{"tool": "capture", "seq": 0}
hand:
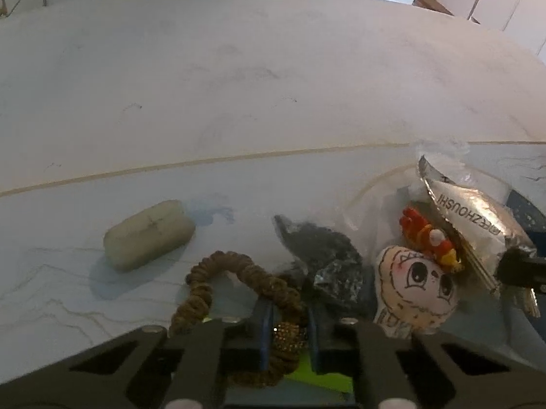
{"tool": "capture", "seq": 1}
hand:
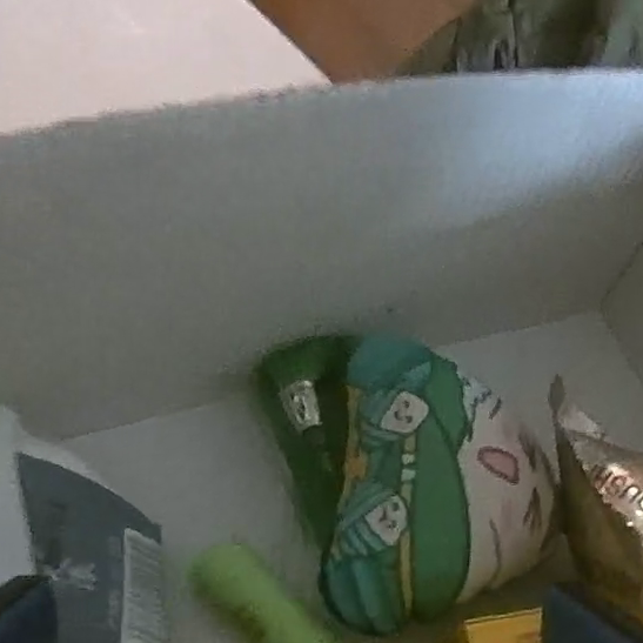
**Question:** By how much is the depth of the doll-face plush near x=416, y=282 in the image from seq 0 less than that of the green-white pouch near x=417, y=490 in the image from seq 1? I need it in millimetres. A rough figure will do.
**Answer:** 37 mm.

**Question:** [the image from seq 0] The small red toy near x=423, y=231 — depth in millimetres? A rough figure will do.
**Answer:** Approximately 189 mm.

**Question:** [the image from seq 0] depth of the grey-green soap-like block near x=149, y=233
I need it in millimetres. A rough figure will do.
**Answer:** Approximately 181 mm.

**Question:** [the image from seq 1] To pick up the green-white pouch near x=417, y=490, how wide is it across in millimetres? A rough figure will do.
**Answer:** Approximately 63 mm.

